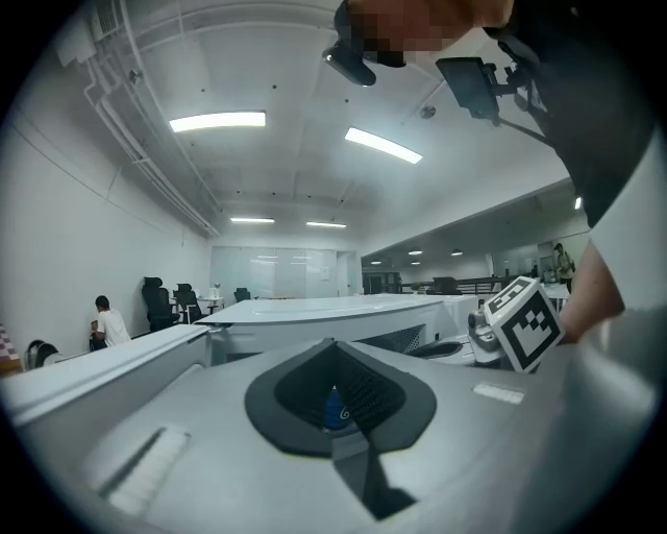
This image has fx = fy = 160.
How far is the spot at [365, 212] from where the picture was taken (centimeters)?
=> 603.8 centimeters or so.
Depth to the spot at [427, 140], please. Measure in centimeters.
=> The camera is 237.6 centimeters from the spot at [427, 140].
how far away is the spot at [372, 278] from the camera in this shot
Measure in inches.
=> It's roughly 177.7 inches from the lens.
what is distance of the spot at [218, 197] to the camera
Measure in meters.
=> It's about 4.212 meters away.
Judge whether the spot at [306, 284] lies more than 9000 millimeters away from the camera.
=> no
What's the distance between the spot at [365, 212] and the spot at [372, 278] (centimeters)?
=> Straight line: 294.3 centimeters.
